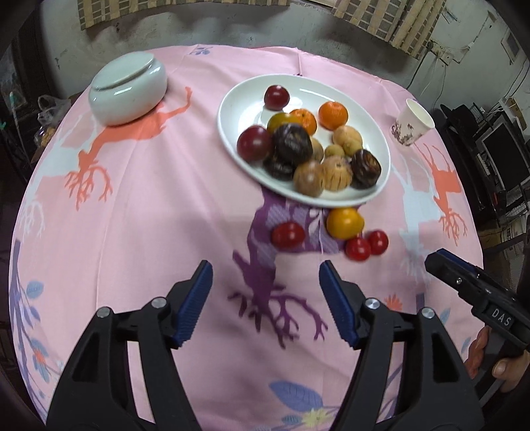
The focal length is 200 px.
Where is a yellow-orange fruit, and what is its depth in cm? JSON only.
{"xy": [345, 223], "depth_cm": 20.2}
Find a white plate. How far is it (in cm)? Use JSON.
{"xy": [238, 99], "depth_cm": 26.7}
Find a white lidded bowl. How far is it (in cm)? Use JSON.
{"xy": [128, 88], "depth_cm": 19.5}
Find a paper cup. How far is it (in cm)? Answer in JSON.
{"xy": [411, 122], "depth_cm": 26.4}
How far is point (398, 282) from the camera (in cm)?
21.6
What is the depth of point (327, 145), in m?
0.278
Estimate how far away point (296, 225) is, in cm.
20.1
